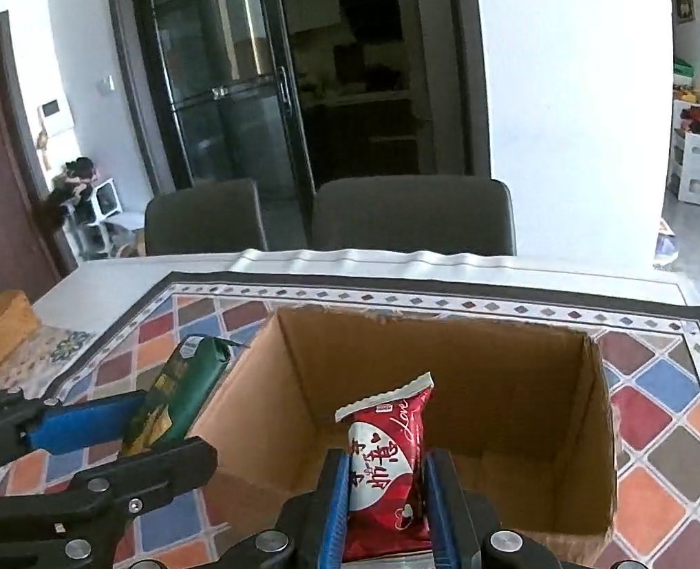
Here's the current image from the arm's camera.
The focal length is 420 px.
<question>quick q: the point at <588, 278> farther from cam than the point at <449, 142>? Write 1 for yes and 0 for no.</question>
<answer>0</answer>
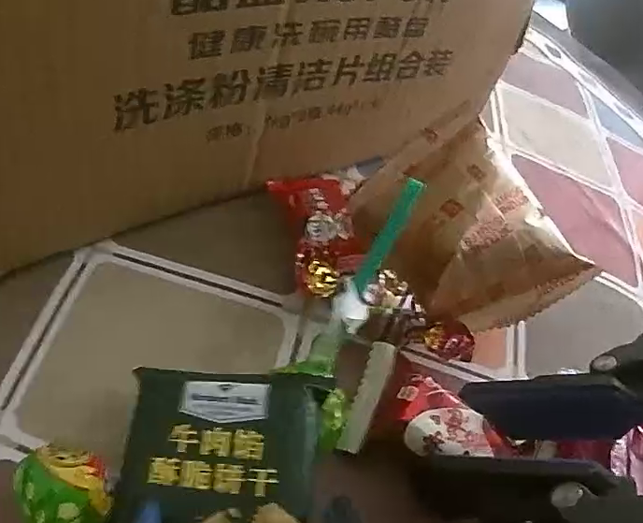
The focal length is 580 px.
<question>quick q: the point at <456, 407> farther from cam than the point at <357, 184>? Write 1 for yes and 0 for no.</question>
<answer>0</answer>
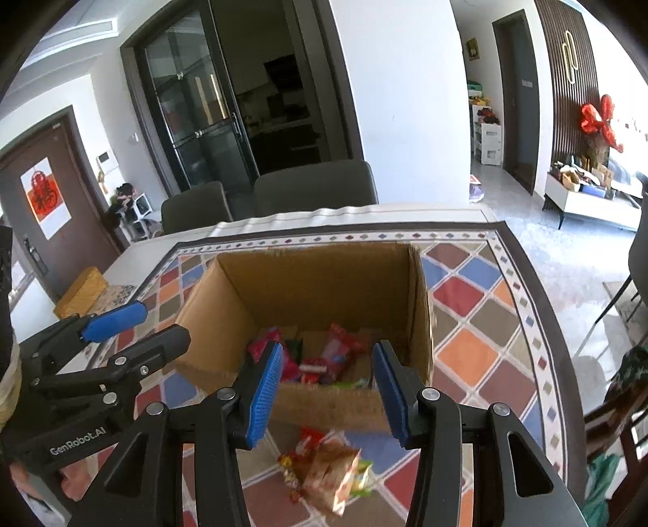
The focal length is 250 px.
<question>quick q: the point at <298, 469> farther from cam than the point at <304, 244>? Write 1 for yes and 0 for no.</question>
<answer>0</answer>
